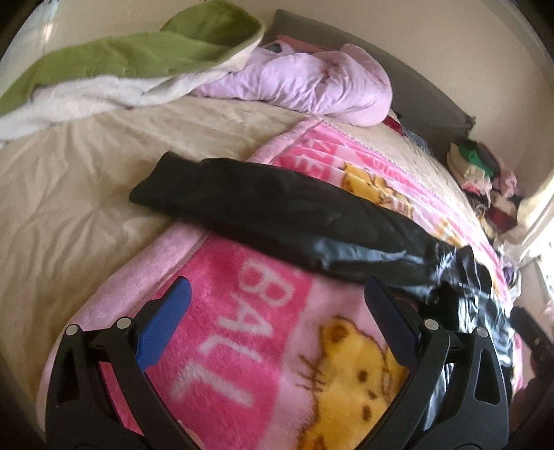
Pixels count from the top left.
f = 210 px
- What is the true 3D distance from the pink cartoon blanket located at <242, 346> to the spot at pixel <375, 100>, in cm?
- 93.9 cm
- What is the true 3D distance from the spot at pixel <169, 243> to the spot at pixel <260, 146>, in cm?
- 26.4 cm
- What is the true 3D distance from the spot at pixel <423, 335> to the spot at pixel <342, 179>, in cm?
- 32.8 cm
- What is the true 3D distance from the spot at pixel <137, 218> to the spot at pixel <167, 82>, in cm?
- 40.0 cm
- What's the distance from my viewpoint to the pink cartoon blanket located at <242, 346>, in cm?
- 14.3 cm
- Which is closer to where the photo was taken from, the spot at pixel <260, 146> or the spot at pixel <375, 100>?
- The spot at pixel <260, 146>
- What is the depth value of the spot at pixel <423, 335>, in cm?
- 6.0 cm
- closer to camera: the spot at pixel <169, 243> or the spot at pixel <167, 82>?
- The spot at pixel <169, 243>
